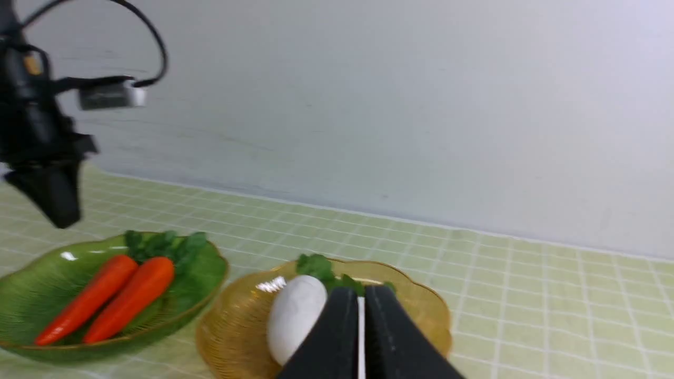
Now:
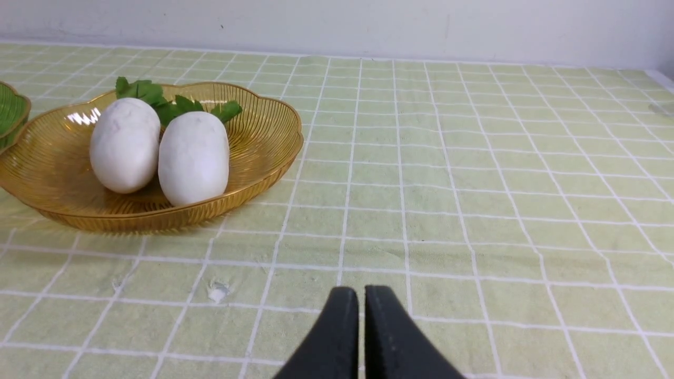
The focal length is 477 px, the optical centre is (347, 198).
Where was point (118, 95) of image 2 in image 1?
[297, 267]
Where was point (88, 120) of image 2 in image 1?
[270, 287]
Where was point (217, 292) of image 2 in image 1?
out of view
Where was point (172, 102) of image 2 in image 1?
[337, 277]
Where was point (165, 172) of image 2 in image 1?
hidden
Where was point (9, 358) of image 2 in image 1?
out of view
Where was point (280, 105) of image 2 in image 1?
[430, 293]
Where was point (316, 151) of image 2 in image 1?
[461, 344]
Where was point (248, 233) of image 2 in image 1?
out of view
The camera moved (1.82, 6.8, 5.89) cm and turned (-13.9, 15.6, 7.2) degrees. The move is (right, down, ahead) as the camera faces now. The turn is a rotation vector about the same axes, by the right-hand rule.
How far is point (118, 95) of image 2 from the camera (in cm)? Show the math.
Same point in image 1: (297, 267)
Lens distortion: small
With the camera's turn undone = (297, 267) rotated by (13.9, -15.6, -7.2) degrees = (161, 166)
Disparity in y = 166 - 95 = 71 px
Pixels from centre = 166 - 198 = -32 px
Depth = (focal length * move down - pixels from centre * move ahead) / disparity = (477 * 6.8 - (-32) * 5.89) / 71 = (3243.6 - (-188.48)) / 71 = 3432.08 / 71 = 48.3 cm
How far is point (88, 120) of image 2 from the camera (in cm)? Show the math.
Same point in image 1: (270, 287)
Lens distortion: small
With the camera's turn undone = (270, 287) rotated by (13.9, -15.6, -7.2) degrees = (135, 190)
Disparity in y = 190 - 120 = 70 px
Pixels from centre = 190 - 198 = -8 px
Depth = (focal length * move down - pixels from centre * move ahead) / disparity = (477 * 6.8 - (-8) * 5.89) / 70 = (3243.6 - (-47.12)) / 70 = 3290.72 / 70 = 47.0 cm
